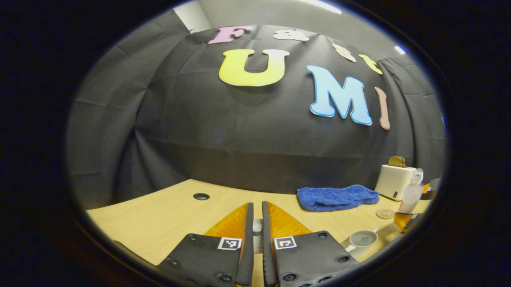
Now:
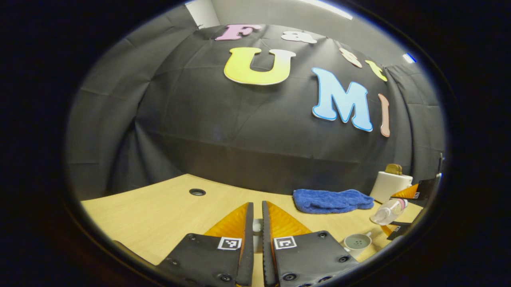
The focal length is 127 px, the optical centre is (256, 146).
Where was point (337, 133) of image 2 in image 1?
[337, 129]
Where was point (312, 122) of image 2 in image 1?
[311, 120]
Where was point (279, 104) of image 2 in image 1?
[276, 104]
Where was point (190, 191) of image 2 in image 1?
[194, 196]
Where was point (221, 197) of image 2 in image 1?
[225, 201]
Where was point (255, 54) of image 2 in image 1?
[249, 55]
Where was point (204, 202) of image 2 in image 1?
[208, 206]
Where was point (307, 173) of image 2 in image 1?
[310, 172]
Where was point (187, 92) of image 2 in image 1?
[184, 98]
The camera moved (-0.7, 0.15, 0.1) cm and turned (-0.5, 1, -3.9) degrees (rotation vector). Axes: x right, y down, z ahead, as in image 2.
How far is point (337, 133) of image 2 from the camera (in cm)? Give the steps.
In image 1: (337, 129)
Lens distortion: too large to triangulate
Estimated depth ~ 47.1 cm
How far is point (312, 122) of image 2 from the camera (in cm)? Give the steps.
In image 1: (311, 120)
Lens distortion: too large to triangulate
Estimated depth ~ 48.0 cm
